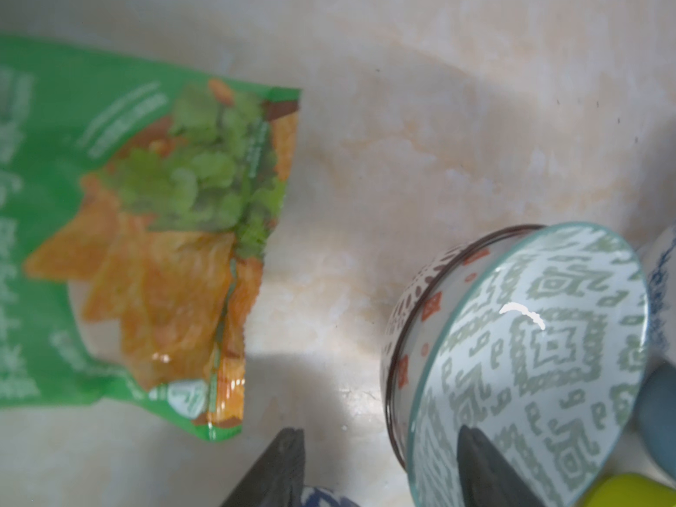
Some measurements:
What distance is the white lattice bowl at (414,305) from the camera at?
A: 98 millimeters B: 47 millimeters
Answer: A
How far does the camera sit from pixel (603,442)?
A: 30 millimeters B: 15 millimeters C: 116 millimeters D: 59 millimeters
Answer: C
Say the depth of pixel (381,225).
A: 150 millimeters B: 275 millimeters C: 82 millimeters
Answer: A
So how far away from us is pixel (482,85) in this picture?
A: 45 millimeters B: 82 millimeters C: 25 millimeters D: 150 millimeters
Answer: D
whether pixel (57,290) is farther from the viewer than pixel (519,454)
A: Yes B: No
Answer: B
How far does the camera sit from pixel (459,298)?
A: 81 millimeters B: 42 millimeters C: 22 millimeters D: 11 millimeters
Answer: A
Could you work out the distance between pixel (57,290) and the white lattice bowl at (414,305)?
A: 468 millimeters B: 1000 millimeters C: 102 millimeters D: 219 millimeters
Answer: C
What's the distance to pixel (262,304) from the camera position?
A: 75 millimeters B: 143 millimeters
Answer: B
